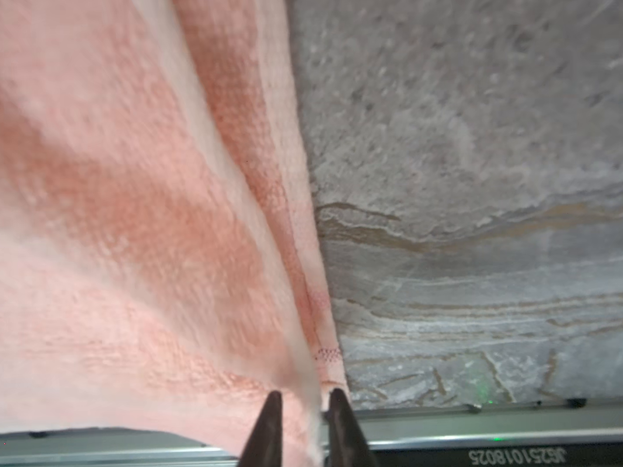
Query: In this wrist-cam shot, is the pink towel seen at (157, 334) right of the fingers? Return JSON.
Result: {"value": false}
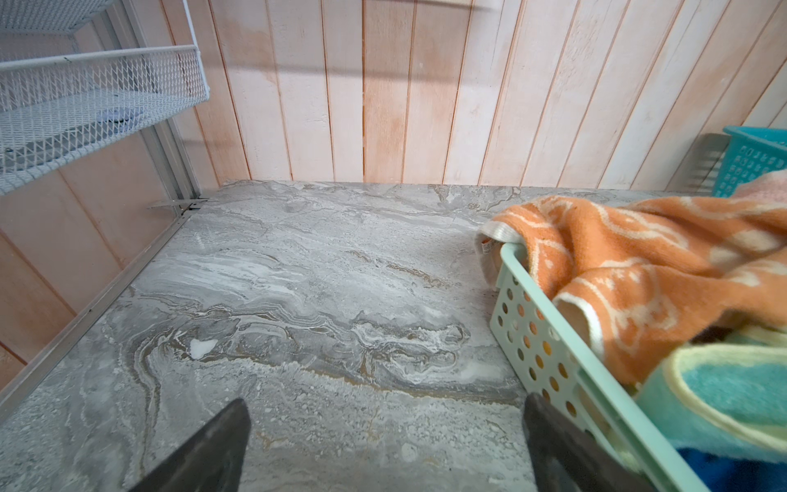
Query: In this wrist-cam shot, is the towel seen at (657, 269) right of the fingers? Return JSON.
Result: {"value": true}
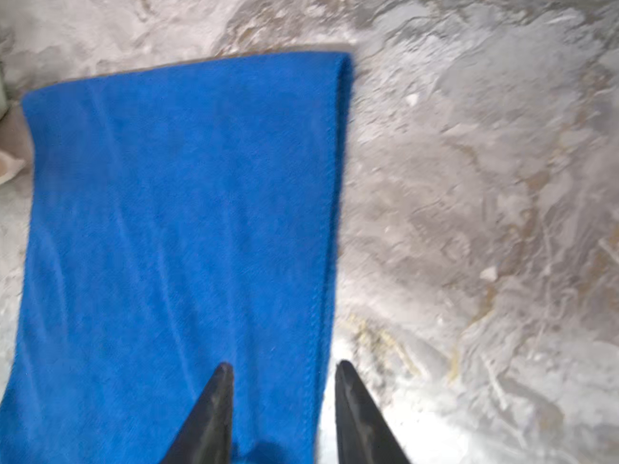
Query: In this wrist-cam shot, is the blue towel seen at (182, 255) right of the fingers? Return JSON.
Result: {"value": false}
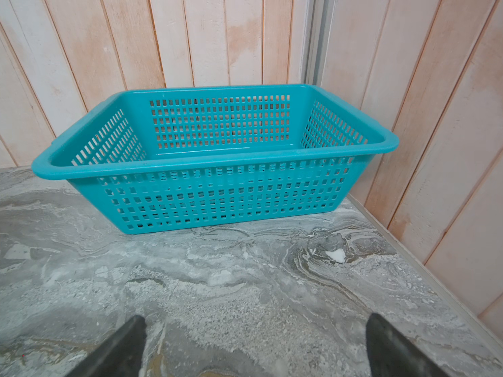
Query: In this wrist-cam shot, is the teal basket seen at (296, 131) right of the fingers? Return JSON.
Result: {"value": true}
